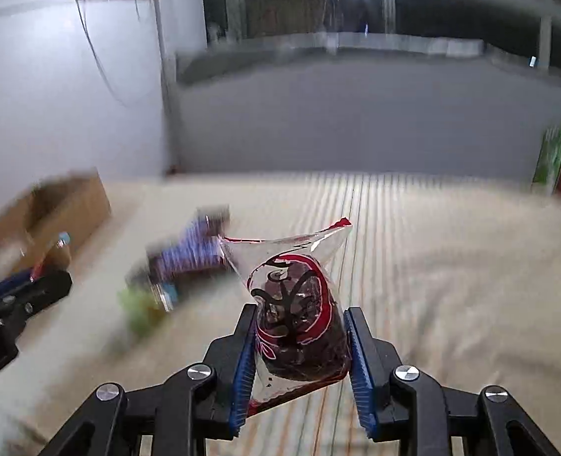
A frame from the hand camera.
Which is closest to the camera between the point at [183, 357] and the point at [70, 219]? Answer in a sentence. Comparing how far the point at [183, 357] and the point at [70, 219] are from the camera, the nearer is the point at [183, 357].
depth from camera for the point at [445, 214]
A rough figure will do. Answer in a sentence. Looking through the camera, the point at [445, 214] is about 307mm away.
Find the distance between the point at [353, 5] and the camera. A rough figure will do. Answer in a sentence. Seen from the camera, the point at [353, 5] lies at a depth of 1060mm.
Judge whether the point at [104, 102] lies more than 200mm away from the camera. yes
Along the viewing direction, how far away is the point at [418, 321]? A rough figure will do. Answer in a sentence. The z-distance from the camera to the point at [418, 321] is 200mm.
